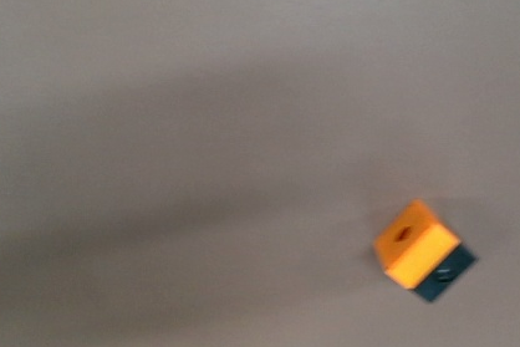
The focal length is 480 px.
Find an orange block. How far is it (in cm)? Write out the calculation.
Position in the image: (412, 246)
Edge pixels: (386, 272), (439, 220)
Span in pixels = sqrt((439 - 386)^2 + (272 - 220)^2) = 74 px
Real span: about 7.6 cm
Distance from the camera = focal length * real span / span in pixels = 480 * 7.6 / 74 = 49.3 cm
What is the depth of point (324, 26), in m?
0.47
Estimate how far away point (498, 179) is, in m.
0.54
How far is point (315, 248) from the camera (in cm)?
56.2
